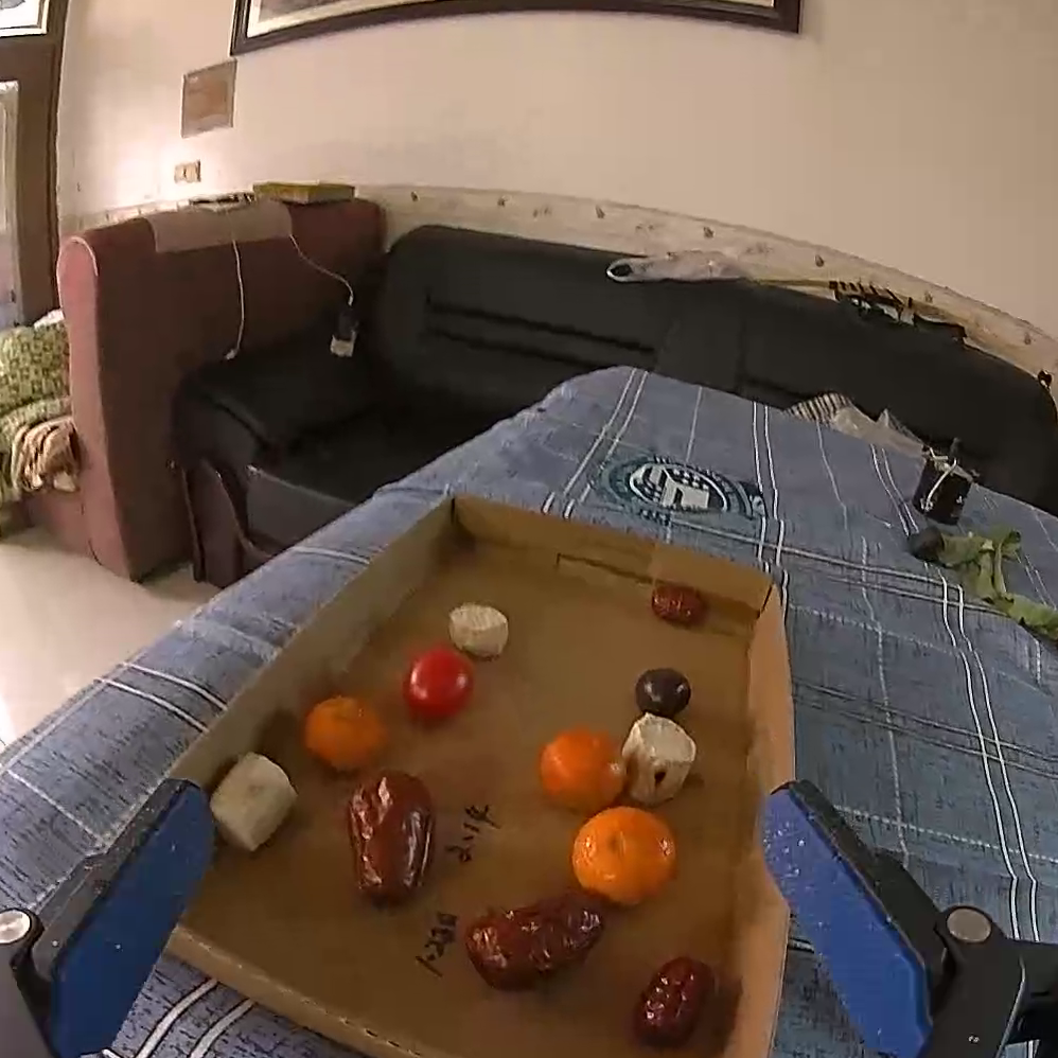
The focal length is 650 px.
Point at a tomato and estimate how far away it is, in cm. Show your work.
Location: (437, 681)
Opposite edges: (423, 722), (452, 648)
Size in the image = sqrt((452 - 423)^2 + (722 - 648)^2) = 79 px
Physical size: about 3.4 cm
Depth = focal length * physical size / size in the image = 650 * 3.4 / 79 = 28.0 cm
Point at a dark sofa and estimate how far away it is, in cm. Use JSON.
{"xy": [598, 325], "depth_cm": 140.6}
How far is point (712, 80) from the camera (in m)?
1.19
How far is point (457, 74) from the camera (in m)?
1.44
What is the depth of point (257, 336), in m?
1.46
